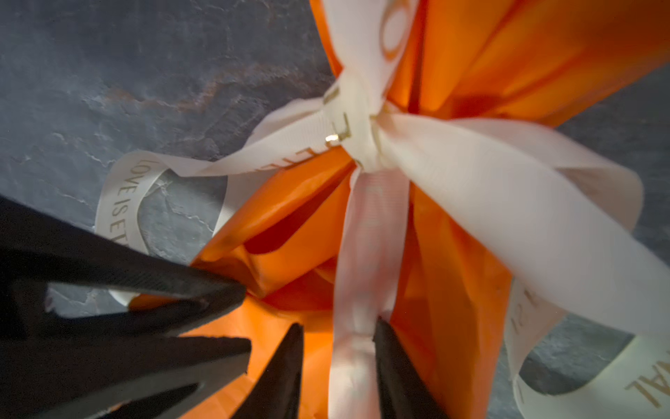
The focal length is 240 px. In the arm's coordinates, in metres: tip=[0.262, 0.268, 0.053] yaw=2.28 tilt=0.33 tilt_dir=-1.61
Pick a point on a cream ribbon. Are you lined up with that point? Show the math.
Cream ribbon: at (119, 203)
Spot straight below the gripper: (336, 336)
Offset right in the picture ≈ -0.158 m
Offset up in the picture ≈ 0.033 m
Picture right, in the arm's axes = (cos(yaw), sin(yaw)) = (cos(2.28), sin(2.28)) = (-0.651, 0.759)
Picture up, in the arm's axes = (-sin(yaw), cos(yaw)) = (-0.759, -0.651)
Move = offset right * picture right + offset up * picture up = -0.158 * (-0.651, 0.759) + 0.033 * (-0.759, -0.651) = (0.078, -0.141) m
Target = tip + move = (0.262, 0.268) + (0.078, -0.141) = (0.340, 0.127) m
Distance to move = sqrt(0.078^2 + (-0.141)^2) = 0.161 m
Lined up (within 0.02 m)? 0.161 >= 0.02, so no
